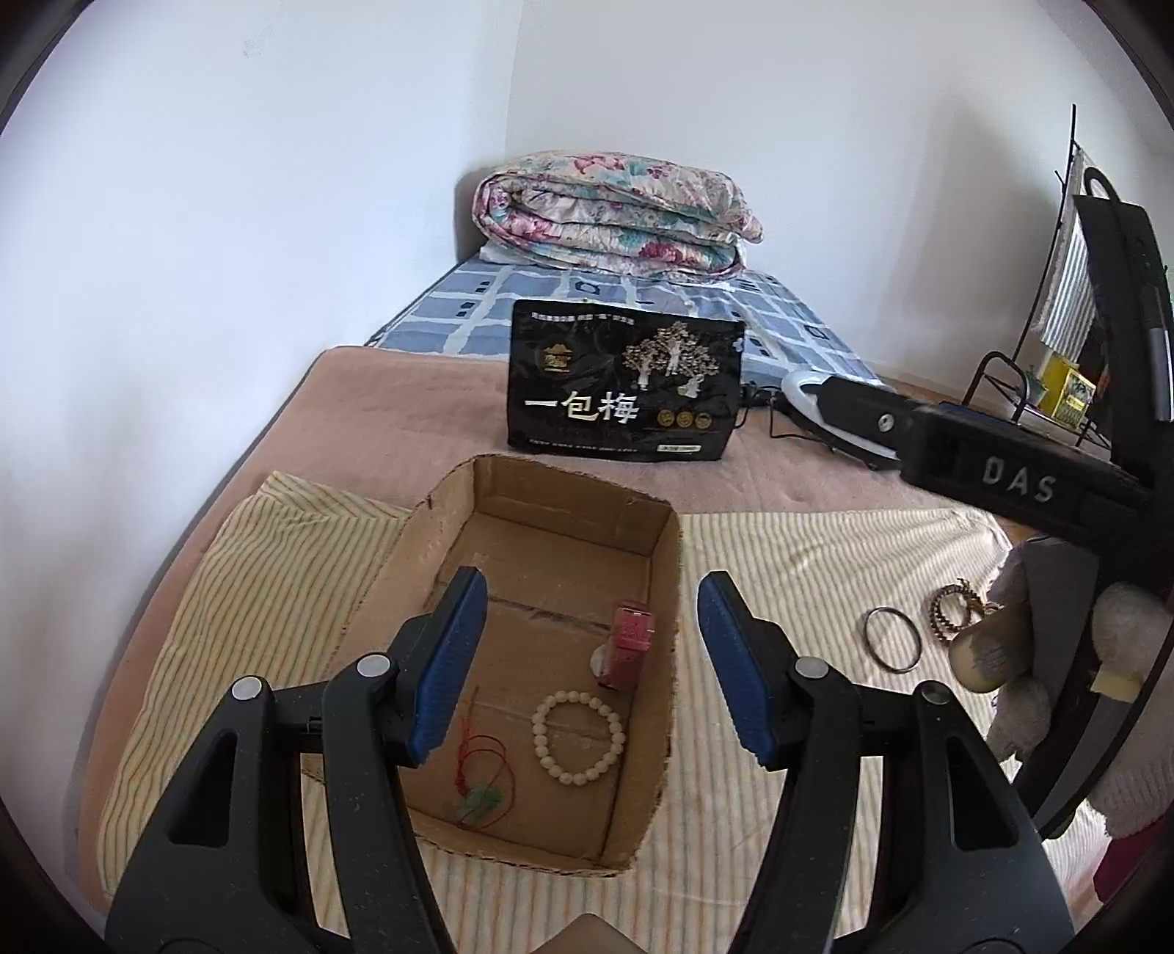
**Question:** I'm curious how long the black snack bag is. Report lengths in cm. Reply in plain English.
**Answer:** That's around 23.7 centimetres.

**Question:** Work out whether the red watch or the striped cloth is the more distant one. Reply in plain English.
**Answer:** The striped cloth is the more distant one.

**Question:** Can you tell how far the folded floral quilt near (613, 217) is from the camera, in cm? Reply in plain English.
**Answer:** Looks like 102.3 centimetres.

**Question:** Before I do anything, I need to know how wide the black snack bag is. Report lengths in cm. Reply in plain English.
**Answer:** That'd be about 15.2 centimetres.

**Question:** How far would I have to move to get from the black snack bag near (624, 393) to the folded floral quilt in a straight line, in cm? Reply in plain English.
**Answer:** About 79.7 centimetres.

